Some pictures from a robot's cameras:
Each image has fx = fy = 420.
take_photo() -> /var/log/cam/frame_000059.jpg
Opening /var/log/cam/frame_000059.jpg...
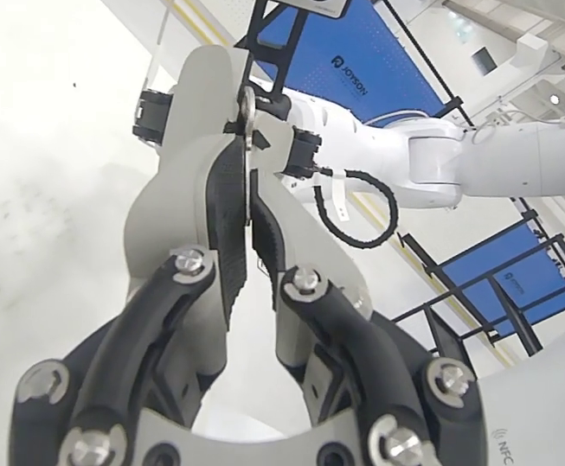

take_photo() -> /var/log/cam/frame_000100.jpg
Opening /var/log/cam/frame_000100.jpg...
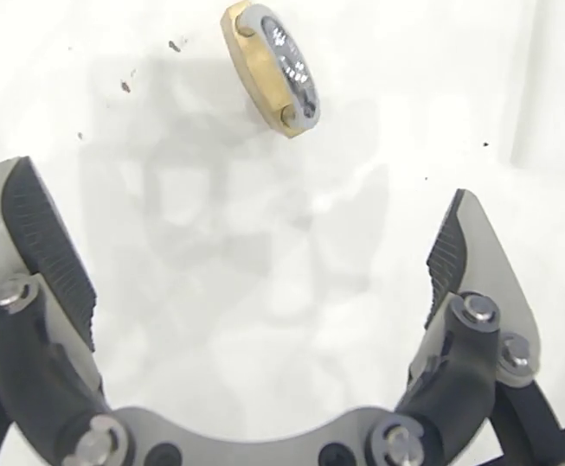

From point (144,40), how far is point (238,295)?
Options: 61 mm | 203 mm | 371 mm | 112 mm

112 mm

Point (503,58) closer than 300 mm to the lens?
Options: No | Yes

Yes

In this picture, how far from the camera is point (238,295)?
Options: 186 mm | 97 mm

186 mm

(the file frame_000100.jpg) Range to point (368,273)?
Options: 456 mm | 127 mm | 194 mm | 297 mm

194 mm

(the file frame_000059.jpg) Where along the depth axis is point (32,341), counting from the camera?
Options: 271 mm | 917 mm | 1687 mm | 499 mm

271 mm

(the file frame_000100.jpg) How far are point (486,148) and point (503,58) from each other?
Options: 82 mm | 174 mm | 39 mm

39 mm

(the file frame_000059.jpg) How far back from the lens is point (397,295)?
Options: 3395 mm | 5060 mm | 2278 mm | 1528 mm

3395 mm

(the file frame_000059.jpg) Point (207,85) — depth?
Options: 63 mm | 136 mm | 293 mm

136 mm

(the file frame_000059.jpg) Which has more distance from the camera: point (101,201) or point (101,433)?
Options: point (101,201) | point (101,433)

point (101,201)

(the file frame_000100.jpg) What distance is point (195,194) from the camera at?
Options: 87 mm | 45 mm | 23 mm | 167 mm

167 mm

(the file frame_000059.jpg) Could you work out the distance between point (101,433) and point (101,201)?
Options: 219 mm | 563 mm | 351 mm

351 mm

